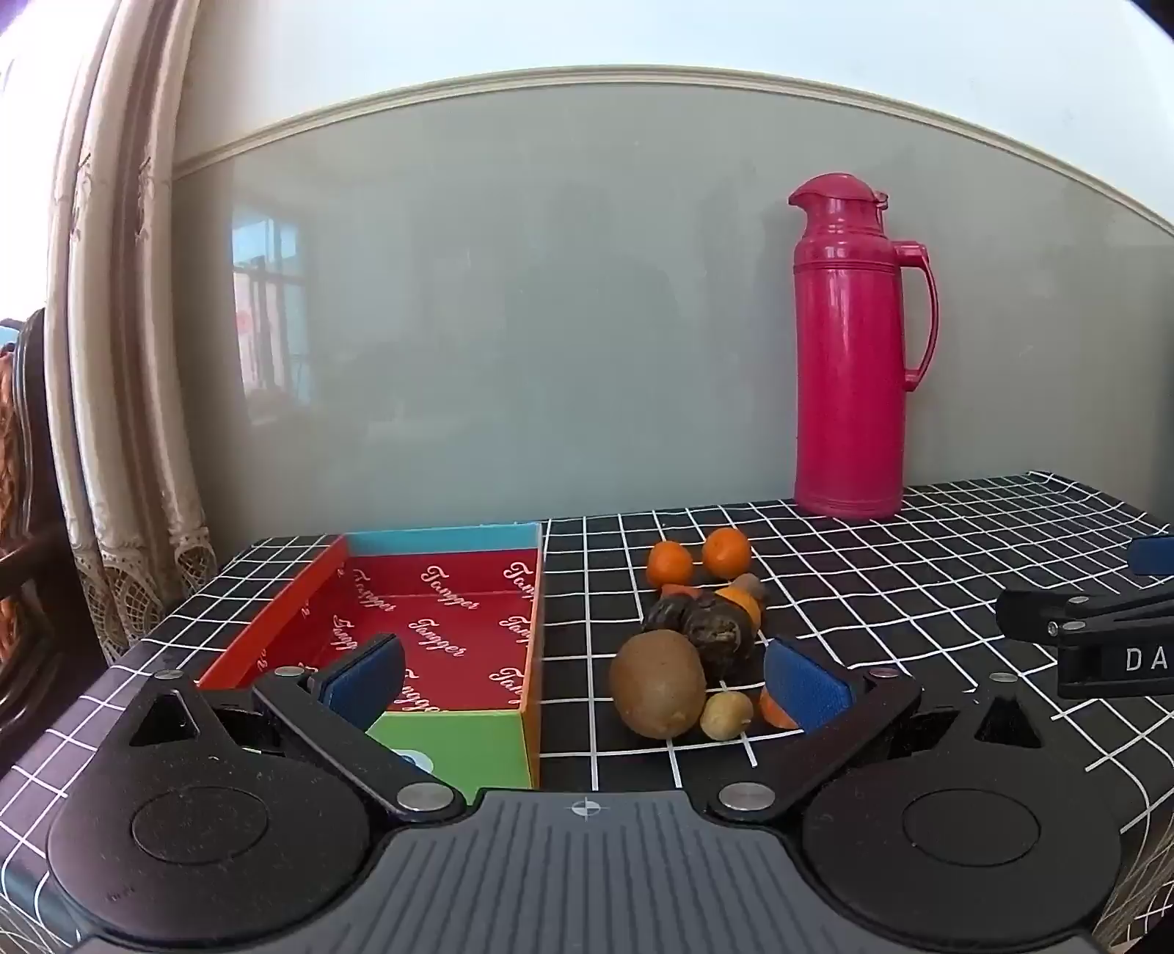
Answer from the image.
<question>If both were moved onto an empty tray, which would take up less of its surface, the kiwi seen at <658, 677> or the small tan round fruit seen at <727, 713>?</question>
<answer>The small tan round fruit</answer>
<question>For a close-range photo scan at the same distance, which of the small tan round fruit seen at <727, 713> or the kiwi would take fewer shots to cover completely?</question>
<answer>The small tan round fruit</answer>
